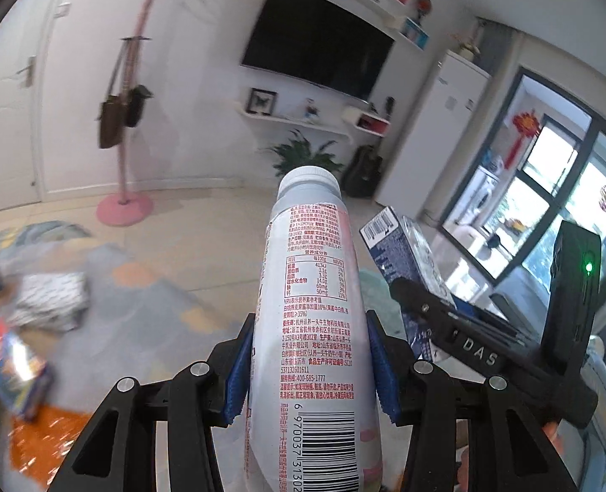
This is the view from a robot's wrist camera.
- farther from lens, point (380, 382) or point (271, 204): point (271, 204)
- depth at point (493, 198) (feet): 10
- point (251, 237) depth estimate (feet): 5
- farther from camera (point (252, 193) vs point (213, 318)): point (252, 193)
